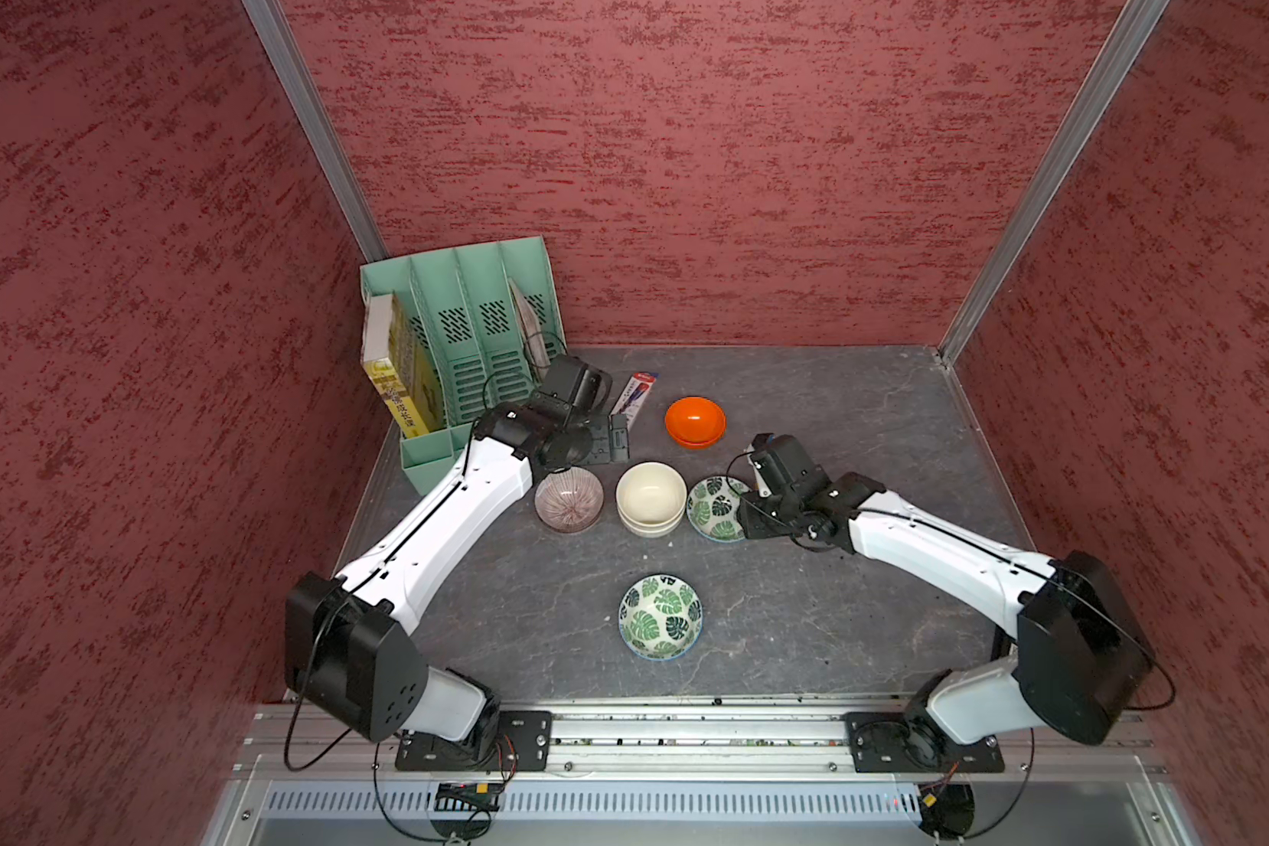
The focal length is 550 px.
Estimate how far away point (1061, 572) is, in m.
0.464
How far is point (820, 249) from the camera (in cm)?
107.3
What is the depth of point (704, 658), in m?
0.825
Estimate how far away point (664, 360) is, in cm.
122.0
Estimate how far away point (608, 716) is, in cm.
78.5
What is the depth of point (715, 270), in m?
1.115
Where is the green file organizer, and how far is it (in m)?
(481, 313), 1.139 m
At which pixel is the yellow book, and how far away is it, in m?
(402, 364), 0.897 m
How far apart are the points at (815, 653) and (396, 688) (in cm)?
61.4
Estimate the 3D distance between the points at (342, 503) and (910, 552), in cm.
92.0
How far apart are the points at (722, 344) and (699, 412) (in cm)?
26.4
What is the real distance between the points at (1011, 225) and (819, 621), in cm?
78.7
